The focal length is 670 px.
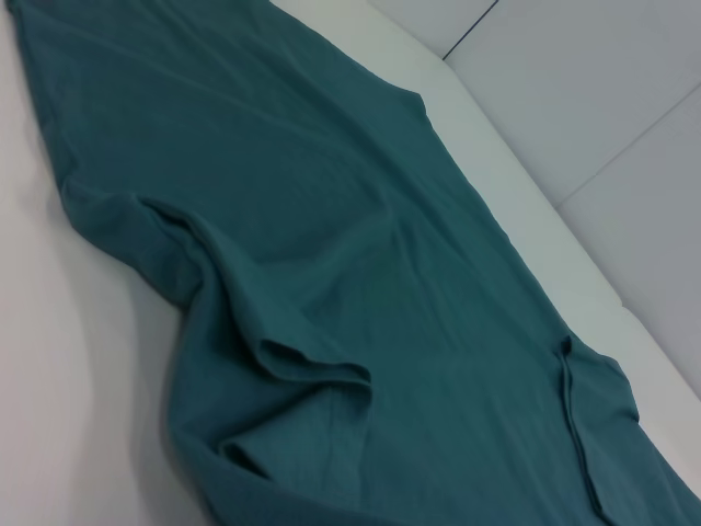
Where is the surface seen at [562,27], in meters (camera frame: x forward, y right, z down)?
(1.128, 0.367, -0.402)

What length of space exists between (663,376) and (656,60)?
49.3 centimetres

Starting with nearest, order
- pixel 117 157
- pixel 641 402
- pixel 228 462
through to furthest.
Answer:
pixel 228 462 → pixel 117 157 → pixel 641 402

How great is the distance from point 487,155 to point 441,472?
0.710m

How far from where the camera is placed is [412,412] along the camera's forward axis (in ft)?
1.162

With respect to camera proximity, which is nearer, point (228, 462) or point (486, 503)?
point (228, 462)

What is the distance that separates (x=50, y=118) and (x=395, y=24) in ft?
3.072

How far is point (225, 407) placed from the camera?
0.249 metres

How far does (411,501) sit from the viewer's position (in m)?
0.303

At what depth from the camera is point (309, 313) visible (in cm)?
34.7

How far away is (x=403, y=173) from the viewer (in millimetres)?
606

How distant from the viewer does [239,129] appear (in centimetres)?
44.1

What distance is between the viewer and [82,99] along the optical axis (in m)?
0.335

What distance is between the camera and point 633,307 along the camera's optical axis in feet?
3.143

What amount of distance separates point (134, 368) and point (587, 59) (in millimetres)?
1034

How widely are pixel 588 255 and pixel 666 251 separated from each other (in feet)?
0.352

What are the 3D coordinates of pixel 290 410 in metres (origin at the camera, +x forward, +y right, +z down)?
(0.274, -0.021, 0.059)

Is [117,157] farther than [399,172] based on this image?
No

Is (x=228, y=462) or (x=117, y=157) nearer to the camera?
(x=228, y=462)

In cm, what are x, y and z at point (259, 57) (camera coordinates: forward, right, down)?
(55.6, -7.0, -17.4)

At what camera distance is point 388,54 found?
0.946 meters

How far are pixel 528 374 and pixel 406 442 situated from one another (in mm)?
199

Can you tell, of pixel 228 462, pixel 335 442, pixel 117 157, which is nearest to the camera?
pixel 228 462
